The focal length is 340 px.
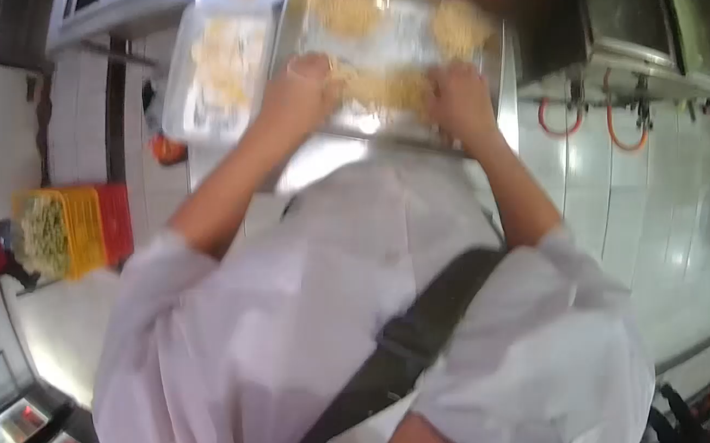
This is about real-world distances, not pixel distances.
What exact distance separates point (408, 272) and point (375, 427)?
11.2cm

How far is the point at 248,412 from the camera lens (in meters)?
0.153

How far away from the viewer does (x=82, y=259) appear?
1156mm

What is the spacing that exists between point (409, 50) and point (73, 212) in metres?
1.512

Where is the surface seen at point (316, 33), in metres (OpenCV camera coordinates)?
(-0.063, -0.313, 0.495)

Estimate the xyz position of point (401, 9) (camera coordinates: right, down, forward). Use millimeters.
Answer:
(84, -359, 485)

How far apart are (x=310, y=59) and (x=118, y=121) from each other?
1.640m

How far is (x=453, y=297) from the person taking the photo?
8.23 inches

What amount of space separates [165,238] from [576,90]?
3.527 feet

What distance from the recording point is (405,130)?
1.694 feet

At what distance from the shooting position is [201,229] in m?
0.366

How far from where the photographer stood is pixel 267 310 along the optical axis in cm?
19.2

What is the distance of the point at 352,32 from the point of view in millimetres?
484

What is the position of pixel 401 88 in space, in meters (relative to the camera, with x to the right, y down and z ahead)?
(0.075, -0.207, 0.493)

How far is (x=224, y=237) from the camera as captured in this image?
370mm

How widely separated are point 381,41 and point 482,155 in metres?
0.254

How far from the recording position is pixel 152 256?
327 mm

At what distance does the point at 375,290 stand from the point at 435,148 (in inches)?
14.97
